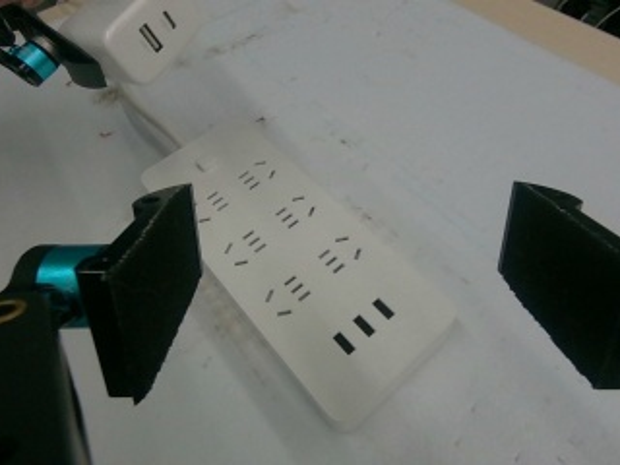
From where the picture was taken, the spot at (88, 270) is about 3 inches away.
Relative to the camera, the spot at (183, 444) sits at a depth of 9 inches.
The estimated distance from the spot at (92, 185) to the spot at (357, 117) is 9 inches.
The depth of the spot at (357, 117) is 13 inches.
